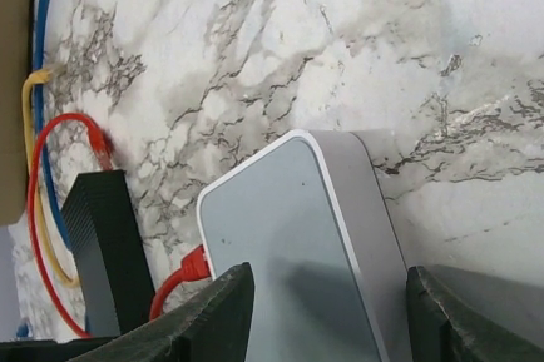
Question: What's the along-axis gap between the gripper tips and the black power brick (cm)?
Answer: Approximately 11.7 cm.

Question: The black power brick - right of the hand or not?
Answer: No

